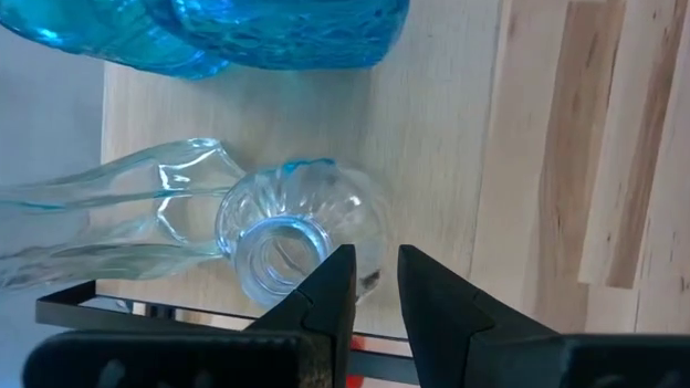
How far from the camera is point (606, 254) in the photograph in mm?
297

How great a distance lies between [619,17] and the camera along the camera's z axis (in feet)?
0.934

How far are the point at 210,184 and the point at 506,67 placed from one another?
25.6 cm

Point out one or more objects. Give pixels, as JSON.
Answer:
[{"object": "clear vase", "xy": [296, 245]}]

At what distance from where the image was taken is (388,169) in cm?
17.1

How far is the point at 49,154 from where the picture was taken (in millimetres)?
913

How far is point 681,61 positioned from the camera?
28.1cm

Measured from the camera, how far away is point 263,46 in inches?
4.36

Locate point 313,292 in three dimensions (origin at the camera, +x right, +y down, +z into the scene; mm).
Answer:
(-6, 20, 74)

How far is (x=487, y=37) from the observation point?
0.163m

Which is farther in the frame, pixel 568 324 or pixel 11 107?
pixel 11 107

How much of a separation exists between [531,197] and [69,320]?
0.321 meters

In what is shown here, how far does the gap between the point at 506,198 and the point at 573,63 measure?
12.2 cm

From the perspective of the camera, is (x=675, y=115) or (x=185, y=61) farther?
(x=675, y=115)

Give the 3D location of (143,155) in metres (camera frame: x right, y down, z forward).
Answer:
(-0.103, -0.020, 0.183)

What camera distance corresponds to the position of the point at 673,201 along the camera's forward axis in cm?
28.7
